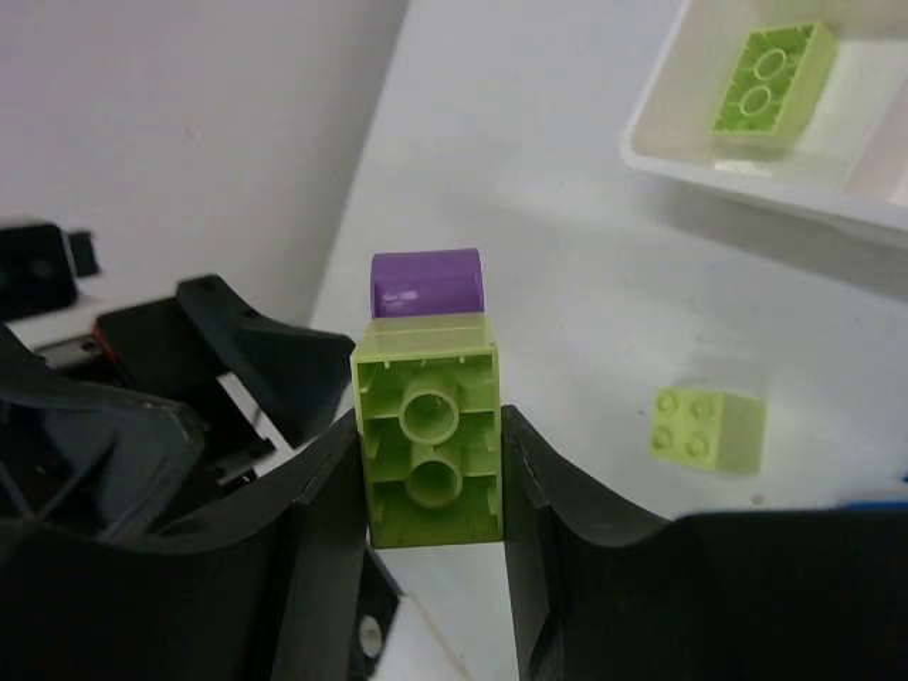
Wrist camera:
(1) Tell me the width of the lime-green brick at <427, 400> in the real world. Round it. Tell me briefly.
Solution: About 3 centimeters across.
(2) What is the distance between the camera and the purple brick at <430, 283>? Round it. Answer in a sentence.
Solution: I'd say 16 centimeters.
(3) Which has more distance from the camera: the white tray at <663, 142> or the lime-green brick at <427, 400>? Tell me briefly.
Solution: the white tray
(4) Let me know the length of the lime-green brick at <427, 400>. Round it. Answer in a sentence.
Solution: It's 6 centimeters long.
